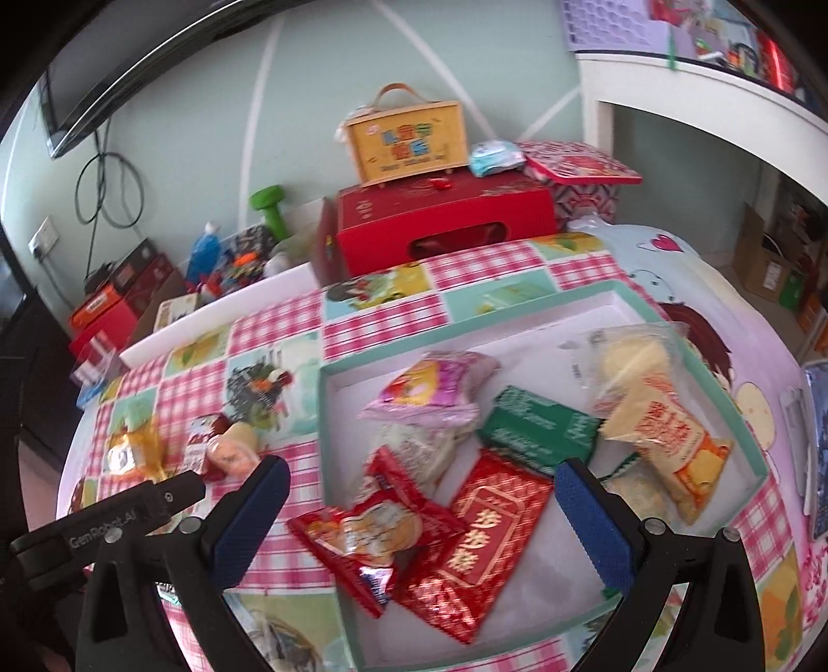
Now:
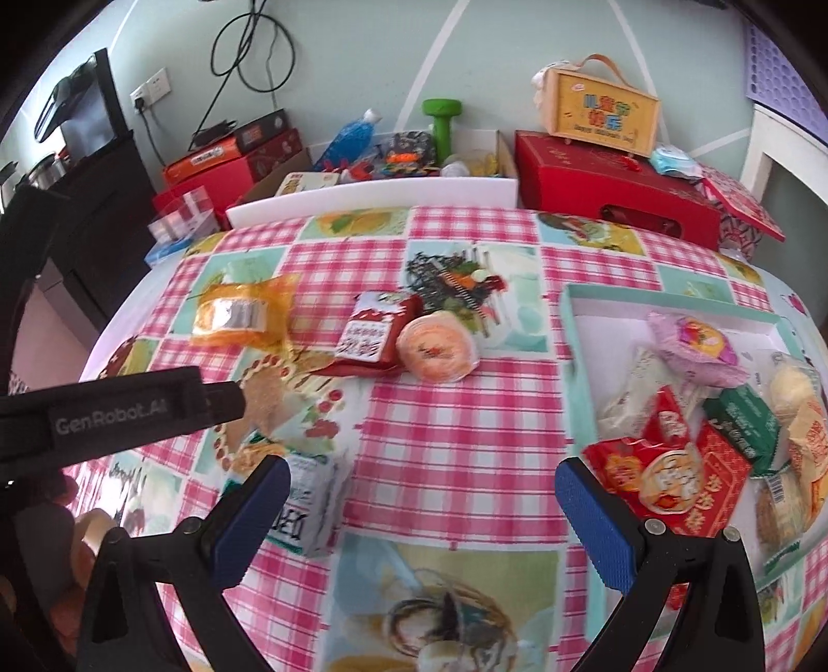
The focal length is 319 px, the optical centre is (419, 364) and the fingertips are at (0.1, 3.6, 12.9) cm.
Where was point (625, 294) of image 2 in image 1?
[391, 349]
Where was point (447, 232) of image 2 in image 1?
[254, 341]
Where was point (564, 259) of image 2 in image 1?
[343, 331]
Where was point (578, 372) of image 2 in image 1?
[321, 450]
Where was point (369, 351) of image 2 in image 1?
[197, 467]
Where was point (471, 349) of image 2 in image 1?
[249, 451]
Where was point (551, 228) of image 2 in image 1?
[336, 302]
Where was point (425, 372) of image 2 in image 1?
[236, 472]
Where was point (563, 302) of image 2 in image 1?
[319, 386]
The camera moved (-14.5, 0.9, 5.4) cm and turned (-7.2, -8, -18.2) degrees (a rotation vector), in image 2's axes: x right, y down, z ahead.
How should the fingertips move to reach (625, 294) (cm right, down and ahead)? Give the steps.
In image 1: (391, 349)
Lens distortion: too large to triangulate
Estimated depth ≈ 20.6 cm
Right of the camera ≈ 16.0 cm
Down from the camera ≈ -5.4 cm
Offset = (right, down, depth) - fingertips = (16.0, -5.4, 20.6) - (0.1, 3.6, 12.9) = (15.9, -9.0, 7.7) cm
Between the fingers? no
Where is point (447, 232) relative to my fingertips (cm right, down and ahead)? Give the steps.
In image 1: (254, 341)
Lens distortion: too large to triangulate
Estimated depth ≈ 28.5 cm
Right of the camera ≈ 2.7 cm
Down from the camera ≈ -12.6 cm
Offset = (right, down, depth) - fingertips = (2.7, -12.6, 28.5) - (0.1, 3.6, 12.9) = (2.6, -16.2, 15.6) cm
Between the fingers? no
